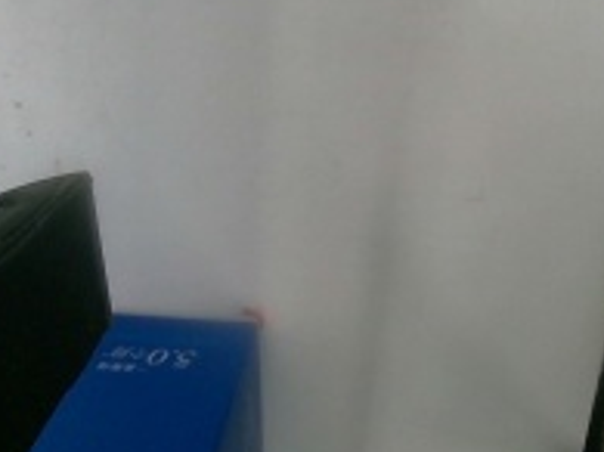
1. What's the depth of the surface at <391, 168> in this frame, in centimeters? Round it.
25 centimeters
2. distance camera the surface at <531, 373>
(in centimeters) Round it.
28 centimeters
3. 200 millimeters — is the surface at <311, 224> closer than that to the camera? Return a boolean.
false
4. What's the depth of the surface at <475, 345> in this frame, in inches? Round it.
11 inches
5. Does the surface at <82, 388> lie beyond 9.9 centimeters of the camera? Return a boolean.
true
